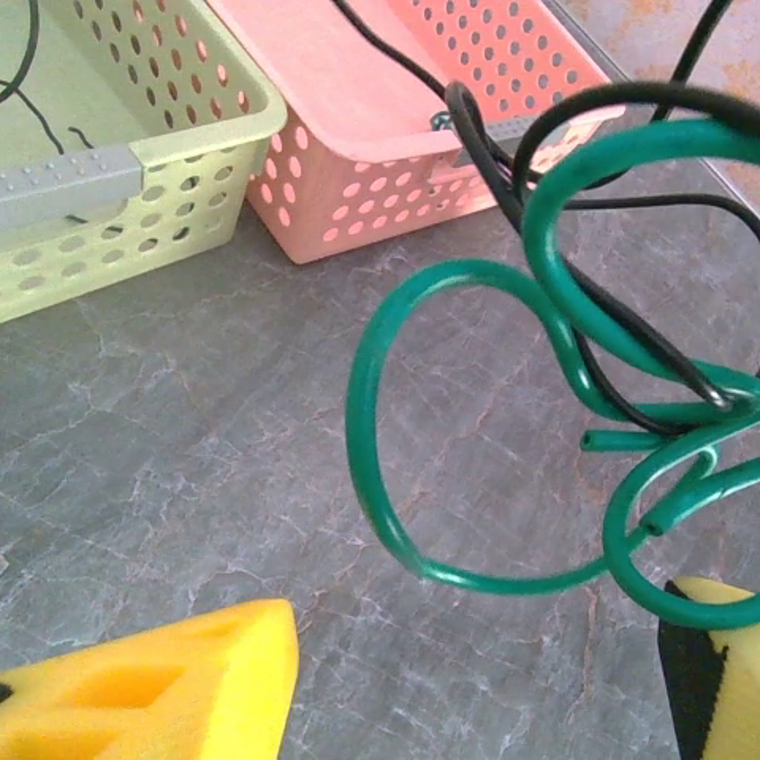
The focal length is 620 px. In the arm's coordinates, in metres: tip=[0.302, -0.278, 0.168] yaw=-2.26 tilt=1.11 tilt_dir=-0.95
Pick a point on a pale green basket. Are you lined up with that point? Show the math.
Pale green basket: at (168, 98)
Spot straight below the gripper: (274, 714)
Error right in the image ≈ -0.097 m
Error up in the image ≈ 0.237 m
Image right, in the arm's axes = (cos(yaw), sin(yaw)) = (cos(-2.26), sin(-2.26)) = (-0.636, -0.772)
Image up, in the arm's axes = (-sin(yaw), cos(yaw)) = (0.772, -0.636)
Move = error right × image right + error up × image up = -0.097 × (-0.636, -0.772) + 0.237 × (0.772, -0.636) = (0.245, -0.076) m
Target = tip + move = (0.302, -0.278) + (0.245, -0.076) = (0.547, -0.354) m
Distance to move = √(0.245² + (-0.076)²) = 0.257 m
Lined up (within 0.02 m)? 0.257 ≥ 0.02, so no
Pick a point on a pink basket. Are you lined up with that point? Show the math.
Pink basket: at (358, 174)
Spot straight below the gripper: (274, 714)
Error right in the image ≈ -0.013 m (measured parallel to the ground, though from here the point appears right of the landing spot)
Error up in the image ≈ 0.193 m
Image right, in the arm's axes = (cos(yaw), sin(yaw)) = (cos(-2.26), sin(-2.26)) = (-0.636, -0.772)
Image up, in the arm's axes = (-sin(yaw), cos(yaw)) = (0.772, -0.636)
Move = error right × image right + error up × image up = -0.013 × (-0.636, -0.772) + 0.193 × (0.772, -0.636) = (0.157, -0.113) m
Target = tip + move = (0.302, -0.278) + (0.157, -0.113) = (0.459, -0.391) m
Distance to move = √(0.157² + (-0.113)²) = 0.193 m
Lined up (within 0.02 m)? 0.193 ≥ 0.02, so no
